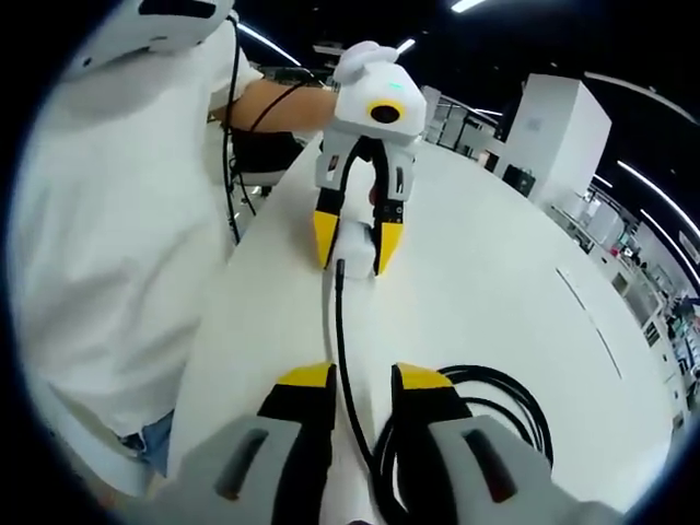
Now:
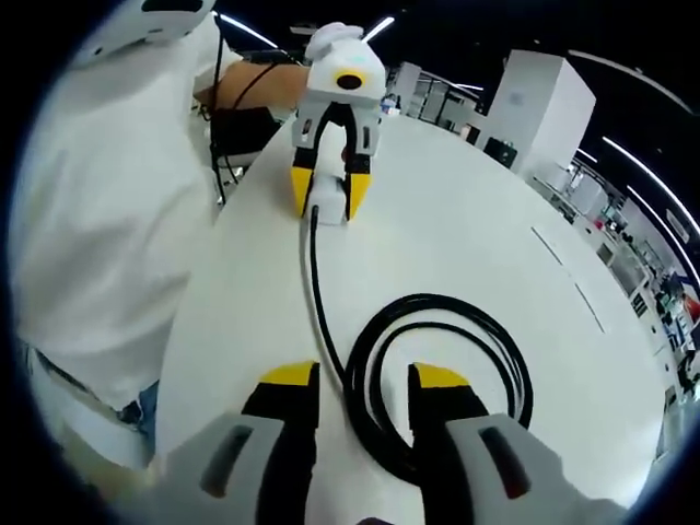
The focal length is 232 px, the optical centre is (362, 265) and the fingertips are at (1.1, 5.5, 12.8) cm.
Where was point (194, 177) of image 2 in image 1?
[204, 215]
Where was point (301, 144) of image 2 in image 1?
[326, 184]
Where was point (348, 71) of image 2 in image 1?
[384, 101]
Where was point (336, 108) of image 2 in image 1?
[365, 142]
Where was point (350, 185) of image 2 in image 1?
[380, 236]
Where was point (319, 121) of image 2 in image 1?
[347, 158]
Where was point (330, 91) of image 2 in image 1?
[363, 123]
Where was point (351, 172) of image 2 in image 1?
[382, 220]
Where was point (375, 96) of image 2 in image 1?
[412, 132]
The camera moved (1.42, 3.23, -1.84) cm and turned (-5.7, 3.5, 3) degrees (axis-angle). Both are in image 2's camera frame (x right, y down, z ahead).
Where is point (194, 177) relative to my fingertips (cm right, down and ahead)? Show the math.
Same point in image 1: (204, 215)
Lens distortion: too large to triangulate
Depth by eye ≈ 18.9 cm
Right of the camera ≈ -18.4 cm
Down from the camera ≈ -9.6 cm
From the fingertips = (right, down, depth) − fingertips = (-18.4, -9.6, 18.9) − (1.1, 5.5, 12.8) = (-19.5, -15.1, 6.1) cm
Would closing now pinch that exact spot? no
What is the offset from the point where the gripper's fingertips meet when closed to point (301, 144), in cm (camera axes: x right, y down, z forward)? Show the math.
Same point in image 1: (326, 184)
Lens distortion: too large to triangulate
Depth by eye ≈ 20.8 cm
Right of the camera ≈ -6.3 cm
Down from the camera ≈ -12.4 cm
From the fingertips = (right, down, depth) − fingertips = (-6.3, -12.4, 20.8) − (1.1, 5.5, 12.8) = (-7.4, -17.9, 8.0) cm
Would closing now pinch that exact spot? no
